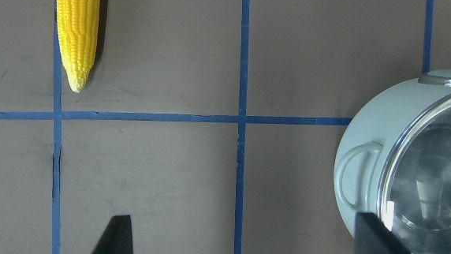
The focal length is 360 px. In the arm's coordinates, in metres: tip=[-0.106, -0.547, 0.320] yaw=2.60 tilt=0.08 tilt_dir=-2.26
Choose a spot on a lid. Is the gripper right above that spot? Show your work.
Lid: pixel (420, 188)
Where the gripper would land: (219, 127)
Error right in the image ≈ 0.242 m
Error up in the image ≈ -0.073 m
Image right, in the arm's axes = (cos(yaw), sin(yaw)) = (cos(2.60), sin(2.60)) = (-0.857, 0.516)
Image up, in the arm's axes = (-sin(yaw), cos(yaw)) = (-0.516, -0.857)
Move = error right * image right + error up * image up = 0.242 * (-0.857, 0.516) + (-0.073) * (-0.516, -0.857) = (-0.170, 0.187) m
Target = tip + move = (-0.106, -0.547) + (-0.170, 0.187) = (-0.276, -0.360) m
Distance to move = sqrt((-0.170)^2 + 0.187^2) = 0.253 m
Lined up (within 0.02 m)? 0.253 >= 0.02, so no
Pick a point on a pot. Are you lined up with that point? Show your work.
Pot: pixel (397, 165)
Where the gripper would land: (219, 127)
Error right in the image ≈ 0.165 m
Error up in the image ≈ -0.020 m
Image right, in the arm's axes = (cos(yaw), sin(yaw)) = (cos(2.60), sin(2.60)) = (-0.857, 0.516)
Image up, in the arm's axes = (-sin(yaw), cos(yaw)) = (-0.516, -0.857)
Move = error right * image right + error up * image up = 0.165 * (-0.857, 0.516) + (-0.020) * (-0.516, -0.857) = (-0.131, 0.102) m
Target = tip + move = (-0.106, -0.547) + (-0.131, 0.102) = (-0.237, -0.445) m
Distance to move = sqrt((-0.131)^2 + 0.102^2) = 0.166 m
Lined up (within 0.02 m)? 0.166 >= 0.02, so no
